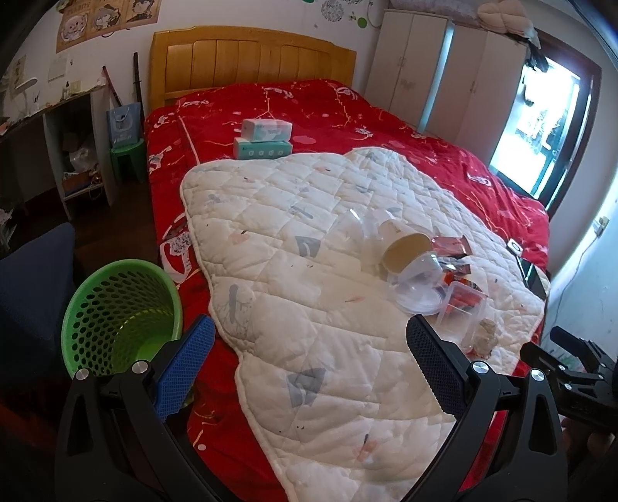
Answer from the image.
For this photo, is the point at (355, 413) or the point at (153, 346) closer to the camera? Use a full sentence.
In this photo, of the point at (355, 413) and the point at (153, 346), the one closer to the camera is the point at (355, 413).

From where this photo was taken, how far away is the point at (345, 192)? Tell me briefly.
The depth of the point at (345, 192) is 524 millimetres.

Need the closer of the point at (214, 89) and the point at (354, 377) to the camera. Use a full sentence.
Of the point at (214, 89) and the point at (354, 377), the lower depth value goes to the point at (354, 377).

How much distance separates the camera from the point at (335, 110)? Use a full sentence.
The z-distance from the camera to the point at (335, 110) is 1399 millimetres.

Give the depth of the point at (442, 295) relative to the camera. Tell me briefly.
The camera depth at the point at (442, 295) is 302 millimetres.

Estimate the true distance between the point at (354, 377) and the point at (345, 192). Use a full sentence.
The point at (345, 192) lies at a distance from the point at (354, 377) of about 404 millimetres.

